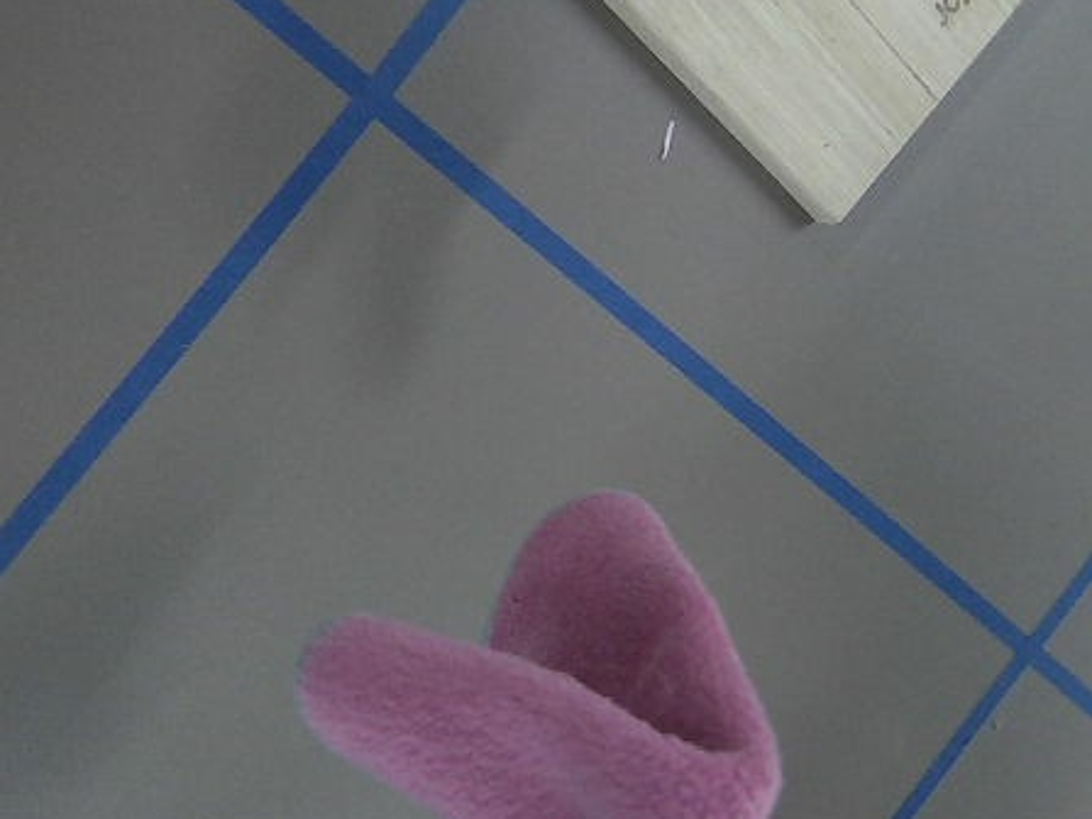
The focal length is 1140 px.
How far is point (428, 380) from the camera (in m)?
0.421
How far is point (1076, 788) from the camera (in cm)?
56.4
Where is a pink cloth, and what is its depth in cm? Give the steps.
Position in the image: (599, 744)
Endpoints: (441, 814), (739, 662)
Size in pixels = √((739 - 441)² + (814 - 662)²) = 335 px
Real size ≈ 4.6 cm
Depth = focal length × real size / size in pixels = 1140 × 4.6 / 335 = 15.7 cm
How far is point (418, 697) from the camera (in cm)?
14.6
